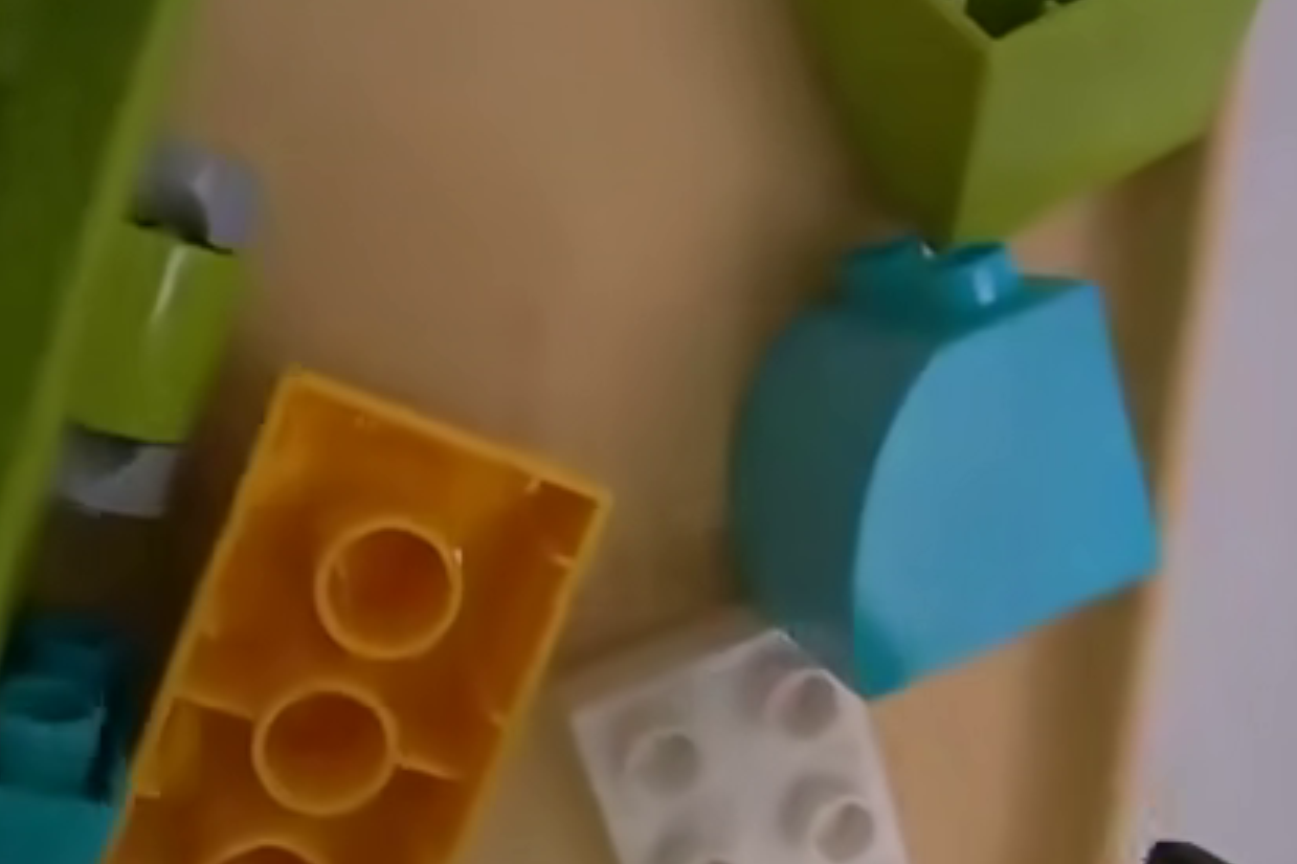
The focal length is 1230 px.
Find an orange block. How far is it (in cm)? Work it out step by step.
Location: (400, 557)
Edges: (163, 682), (476, 803)
Size in pixels = sqrt((476 - 163)^2 + (803 - 682)^2) = 336 px
Real size ≈ 3.0 cm
Distance from the camera = focal length * real size / size in pixels = 1230 * 3.0 / 336 = 11.0 cm
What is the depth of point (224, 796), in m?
0.112
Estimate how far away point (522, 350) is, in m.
0.131
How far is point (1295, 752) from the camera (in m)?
0.164
